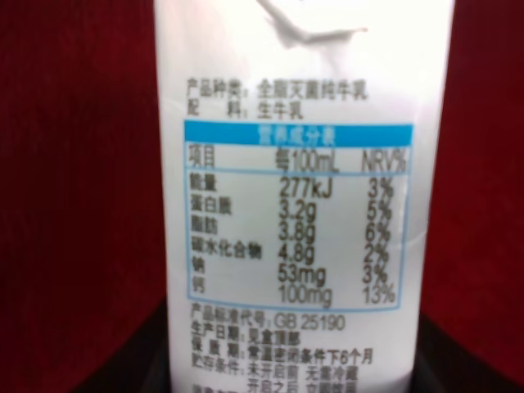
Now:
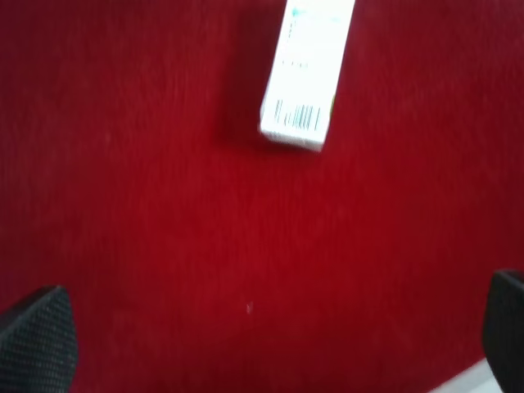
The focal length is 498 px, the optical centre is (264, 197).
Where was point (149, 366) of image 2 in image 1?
out of view
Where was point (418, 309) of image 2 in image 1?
out of view
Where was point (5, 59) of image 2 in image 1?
out of view
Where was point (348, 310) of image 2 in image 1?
out of view
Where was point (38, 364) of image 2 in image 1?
on the gripper
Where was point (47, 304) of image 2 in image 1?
on the gripper
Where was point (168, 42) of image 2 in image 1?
out of view
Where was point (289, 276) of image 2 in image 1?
out of view
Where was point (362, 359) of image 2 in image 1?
out of view
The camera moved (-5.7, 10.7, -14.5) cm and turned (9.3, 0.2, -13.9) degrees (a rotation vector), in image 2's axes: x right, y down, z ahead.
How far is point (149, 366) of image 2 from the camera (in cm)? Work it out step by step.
Same point in image 1: out of view, so can't triangulate
Depth by eye ≈ 37.5 cm
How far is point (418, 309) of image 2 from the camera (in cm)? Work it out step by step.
Same point in image 1: out of view, so can't triangulate
Depth by eye ≈ 36.8 cm
